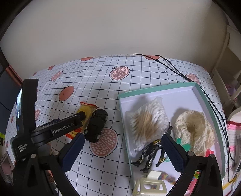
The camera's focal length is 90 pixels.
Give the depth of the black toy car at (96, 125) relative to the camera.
0.185 meters
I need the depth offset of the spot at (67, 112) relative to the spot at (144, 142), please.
0.097 meters
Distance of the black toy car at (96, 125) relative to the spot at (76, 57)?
0.450 meters
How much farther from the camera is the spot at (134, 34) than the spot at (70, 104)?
0.040 meters
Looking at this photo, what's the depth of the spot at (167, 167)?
0.143 meters
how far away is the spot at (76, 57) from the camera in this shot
0.427 meters
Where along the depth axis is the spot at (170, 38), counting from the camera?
0.264 meters
